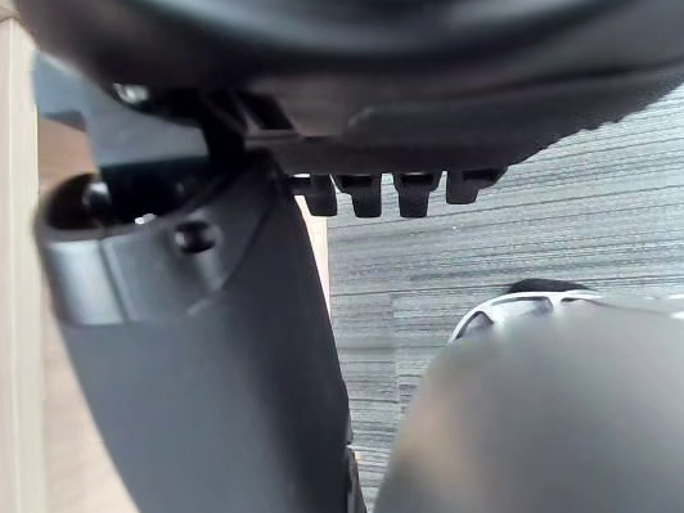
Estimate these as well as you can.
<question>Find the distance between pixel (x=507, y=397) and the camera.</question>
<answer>Approx. 83 millimeters</answer>
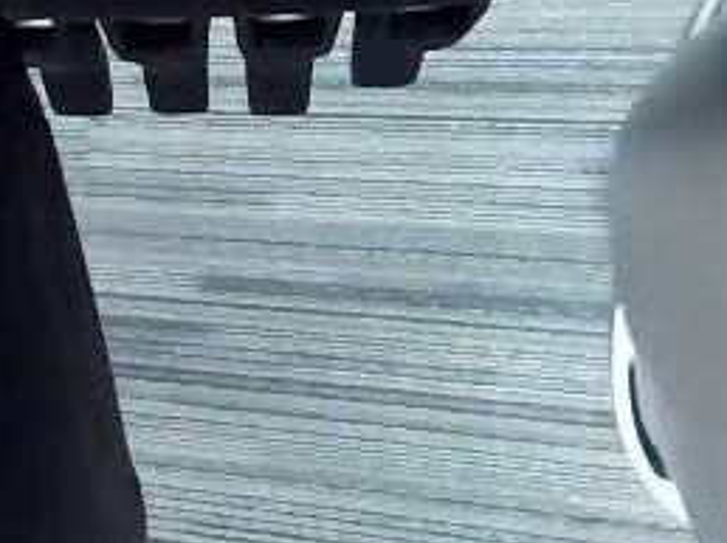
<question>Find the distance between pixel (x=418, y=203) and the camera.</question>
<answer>Approx. 592 millimeters</answer>
